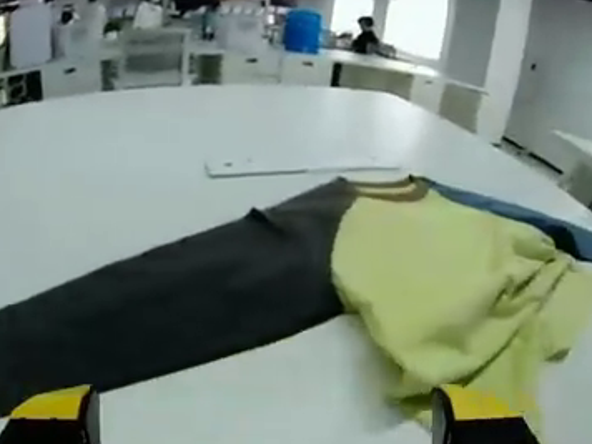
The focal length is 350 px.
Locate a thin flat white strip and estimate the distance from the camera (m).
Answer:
[300, 167], 0.467 m

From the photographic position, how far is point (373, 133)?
655 millimetres

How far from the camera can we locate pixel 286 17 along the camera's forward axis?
94.22 inches

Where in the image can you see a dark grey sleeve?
(133, 318)

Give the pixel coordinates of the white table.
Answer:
[133,160]

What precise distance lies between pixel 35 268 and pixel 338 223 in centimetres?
28.7

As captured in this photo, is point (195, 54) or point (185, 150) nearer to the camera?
point (185, 150)

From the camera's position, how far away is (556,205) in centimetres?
52.4

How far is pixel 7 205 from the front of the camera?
1.040ft

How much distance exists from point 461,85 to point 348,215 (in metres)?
3.472

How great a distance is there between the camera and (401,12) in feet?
15.603

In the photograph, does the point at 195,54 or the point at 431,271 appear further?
the point at 195,54

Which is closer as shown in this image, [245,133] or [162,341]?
[162,341]

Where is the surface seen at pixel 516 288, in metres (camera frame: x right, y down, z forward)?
(0.203, 0.056, 0.274)

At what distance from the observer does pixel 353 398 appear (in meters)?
0.189

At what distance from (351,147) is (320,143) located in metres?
0.053

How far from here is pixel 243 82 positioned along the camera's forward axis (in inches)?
87.83

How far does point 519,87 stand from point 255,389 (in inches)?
211.98

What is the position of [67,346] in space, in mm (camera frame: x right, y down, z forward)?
(-144, 78, 180)

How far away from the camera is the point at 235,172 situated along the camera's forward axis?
0.425 metres
